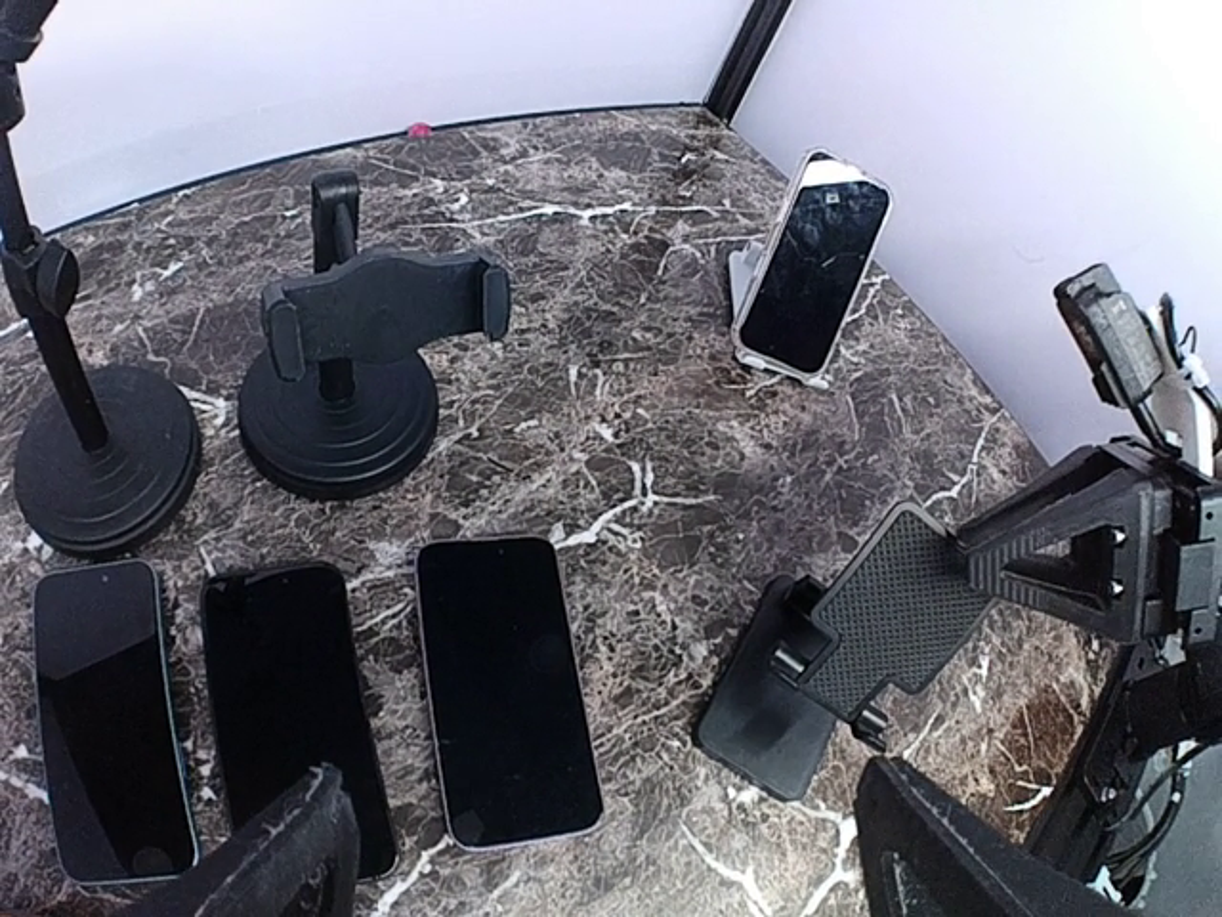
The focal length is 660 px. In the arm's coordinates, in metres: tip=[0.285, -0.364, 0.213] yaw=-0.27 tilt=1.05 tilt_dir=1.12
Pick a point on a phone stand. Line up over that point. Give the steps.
Phone stand: pixel (337, 402)
Where the gripper would land: (473, 833)
Gap right in the picture ≈ -0.090 m
Gap up in the picture ≈ 0.200 m
Picture right, in the arm's axes = (cos(yaw), sin(yaw)) = (cos(-0.27), sin(-0.27)) = (0.964, -0.267)
Picture up, in the arm's axes = (-sin(yaw), cos(yaw)) = (0.267, 0.964)
Move = gap right × picture right + gap up × picture up = -0.090 × (0.964, -0.267) + 0.200 × (0.267, 0.964) = (-0.033, 0.217) m
New position = tip + move = (0.285, -0.364) + (-0.033, 0.217) = (0.252, -0.147) m
Distance to move = √((-0.033)² + 0.217²) = 0.219 m
Lined up already (within 0.02 m)? 0.219 ≥ 0.02, so no
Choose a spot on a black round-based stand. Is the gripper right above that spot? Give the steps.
Black round-based stand: pixel (325, 449)
Where the gripper would land: (473, 833)
Gap right in the picture ≈ -0.090 m
Gap up in the picture ≈ 0.172 m
Picture right, in the arm's axes = (cos(yaw), sin(yaw)) = (cos(-0.27), sin(-0.27)) = (0.964, -0.267)
Picture up, in the arm's axes = (-sin(yaw), cos(yaw)) = (0.267, 0.964)
Move = gap right × picture right + gap up × picture up = -0.090 × (0.964, -0.267) + 0.172 × (0.267, 0.964) = (-0.041, 0.190) m
New position = tip + move = (0.285, -0.364) + (-0.041, 0.190) = (0.244, -0.174) m
Distance to move = √((-0.041)² + 0.190²) = 0.194 m
Lined up (within 0.02 m)? 0.194 ≥ 0.02, so no
